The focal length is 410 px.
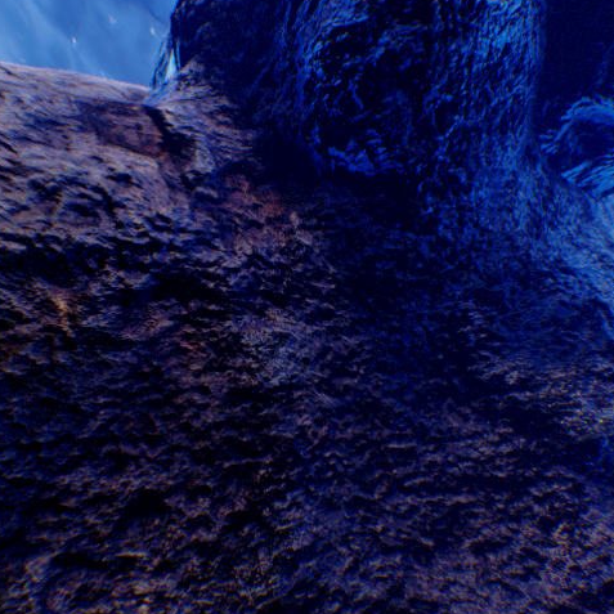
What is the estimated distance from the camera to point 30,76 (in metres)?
2.41

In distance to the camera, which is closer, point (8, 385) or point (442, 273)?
point (8, 385)

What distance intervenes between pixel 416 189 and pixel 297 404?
146cm

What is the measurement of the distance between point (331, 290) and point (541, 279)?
58.0 inches

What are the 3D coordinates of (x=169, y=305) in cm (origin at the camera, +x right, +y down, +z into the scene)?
(-70, 0, 202)

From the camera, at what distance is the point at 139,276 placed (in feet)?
6.46

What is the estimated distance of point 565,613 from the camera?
2.28 meters

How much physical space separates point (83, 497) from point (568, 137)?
376 cm

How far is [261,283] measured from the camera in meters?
2.33

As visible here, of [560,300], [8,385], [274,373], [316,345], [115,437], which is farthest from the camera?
[560,300]

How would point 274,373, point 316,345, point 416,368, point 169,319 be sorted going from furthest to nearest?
point 416,368
point 316,345
point 274,373
point 169,319

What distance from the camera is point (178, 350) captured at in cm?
199

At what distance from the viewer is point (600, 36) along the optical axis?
2589 millimetres

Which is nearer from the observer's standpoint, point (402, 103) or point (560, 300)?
point (402, 103)

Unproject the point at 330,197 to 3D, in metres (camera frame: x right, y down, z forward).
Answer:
(0.13, -0.66, 2.52)

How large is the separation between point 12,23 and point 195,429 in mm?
11981

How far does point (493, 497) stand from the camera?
2.56 meters

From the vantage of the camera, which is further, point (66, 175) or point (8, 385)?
point (66, 175)

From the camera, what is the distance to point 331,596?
206cm

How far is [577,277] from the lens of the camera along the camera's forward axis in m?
3.04

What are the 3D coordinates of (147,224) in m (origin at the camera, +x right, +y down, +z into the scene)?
(-0.83, -0.42, 2.06)

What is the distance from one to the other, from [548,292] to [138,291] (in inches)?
102

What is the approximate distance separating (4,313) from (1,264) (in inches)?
7.6
